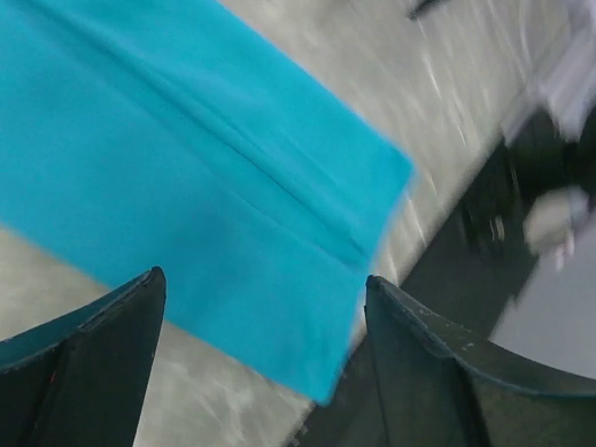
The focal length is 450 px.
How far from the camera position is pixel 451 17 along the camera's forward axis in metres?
0.487

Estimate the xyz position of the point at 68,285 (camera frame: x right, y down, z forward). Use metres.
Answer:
(-0.144, 0.039, 0.275)

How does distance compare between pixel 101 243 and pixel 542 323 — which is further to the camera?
pixel 542 323

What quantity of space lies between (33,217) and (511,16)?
0.552 m

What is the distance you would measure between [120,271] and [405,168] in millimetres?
270

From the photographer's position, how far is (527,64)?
1.781 feet

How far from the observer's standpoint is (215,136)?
33.1 centimetres

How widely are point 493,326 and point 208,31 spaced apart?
377 mm

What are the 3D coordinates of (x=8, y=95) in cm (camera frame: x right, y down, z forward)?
(-17.3, -7.6, 26.1)

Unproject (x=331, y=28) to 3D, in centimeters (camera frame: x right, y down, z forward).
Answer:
(3.0, -17.5, 40.5)

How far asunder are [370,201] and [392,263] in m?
0.059

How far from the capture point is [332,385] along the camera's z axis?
35.5 cm

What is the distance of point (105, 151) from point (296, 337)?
7.49 inches

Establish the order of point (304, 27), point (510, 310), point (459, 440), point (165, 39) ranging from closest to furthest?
point (459, 440)
point (165, 39)
point (304, 27)
point (510, 310)

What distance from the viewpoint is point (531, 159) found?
46.8 cm

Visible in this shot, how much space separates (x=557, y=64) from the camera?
1.872 feet

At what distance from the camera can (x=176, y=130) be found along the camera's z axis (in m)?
0.312

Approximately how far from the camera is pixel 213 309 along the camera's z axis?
0.312m

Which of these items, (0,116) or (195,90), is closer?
(0,116)

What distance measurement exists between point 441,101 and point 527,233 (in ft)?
0.563

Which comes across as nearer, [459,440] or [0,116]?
[459,440]

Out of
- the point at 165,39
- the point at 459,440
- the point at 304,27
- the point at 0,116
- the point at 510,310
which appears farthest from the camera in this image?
the point at 510,310

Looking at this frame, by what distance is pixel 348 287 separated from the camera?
0.369 meters
